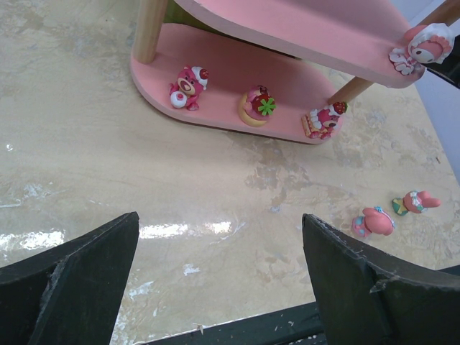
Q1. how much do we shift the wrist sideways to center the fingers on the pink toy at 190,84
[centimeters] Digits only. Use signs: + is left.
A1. 4.7

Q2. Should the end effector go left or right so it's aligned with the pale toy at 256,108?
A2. right

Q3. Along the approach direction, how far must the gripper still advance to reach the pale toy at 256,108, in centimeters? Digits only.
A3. 25.9

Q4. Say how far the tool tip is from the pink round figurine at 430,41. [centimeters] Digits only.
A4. 33.0

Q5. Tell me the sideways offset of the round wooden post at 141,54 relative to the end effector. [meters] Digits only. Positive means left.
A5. 0.117

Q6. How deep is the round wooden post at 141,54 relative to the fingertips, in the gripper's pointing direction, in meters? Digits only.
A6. 0.297

